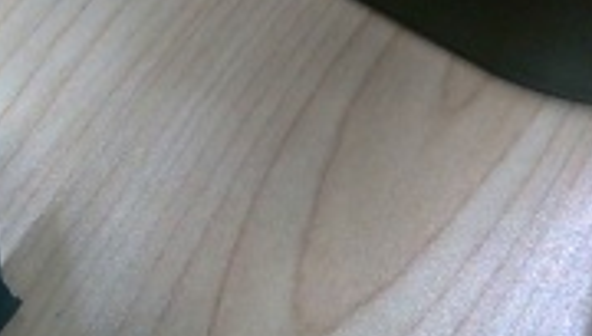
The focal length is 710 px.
Operator: What is the true 3D distance from the spot at (x=389, y=130) to the spot at (x=471, y=278)? Answer in inches.
Robot: 0.9 inches
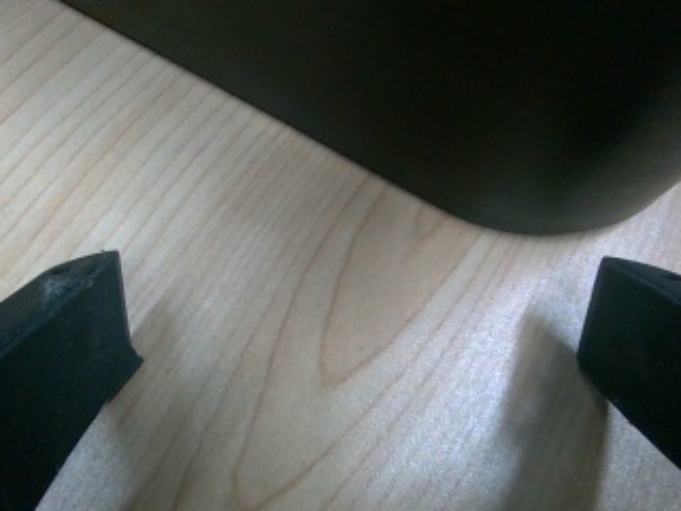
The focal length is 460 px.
Operator: What is the true 3D distance from the spot at (x=603, y=79) to the spot at (x=460, y=226)? Answer in inches.
Robot: 1.9 inches
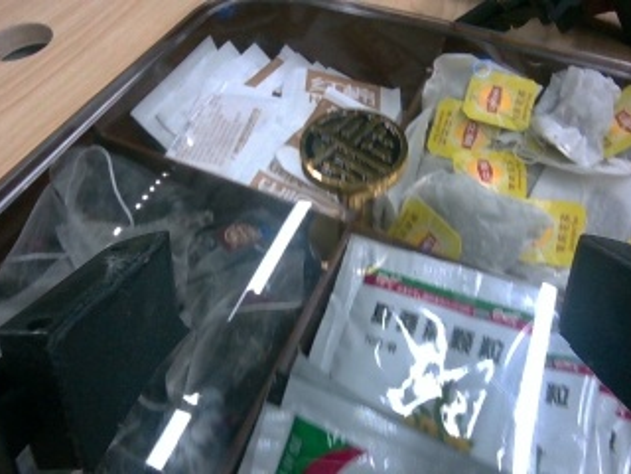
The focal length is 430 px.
Operator: What is the true 3D distance from the spot at (x=533, y=413) to the spot at (x=261, y=85)? Answer in inches.
Robot: 7.8 inches
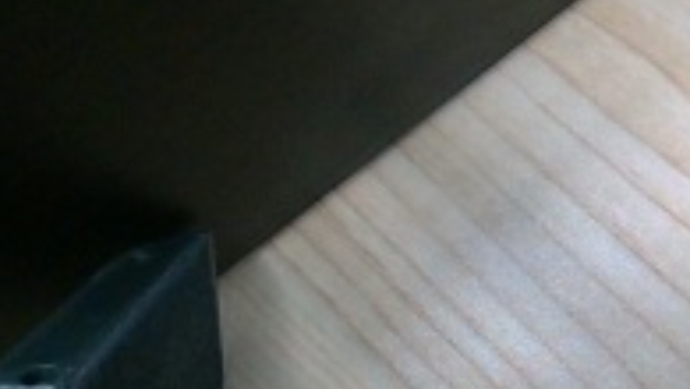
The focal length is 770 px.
Operator: What is the true 3D distance from the spot at (x=624, y=298) to the spot at (x=391, y=337)? Answer in inches.
Robot: 1.3 inches
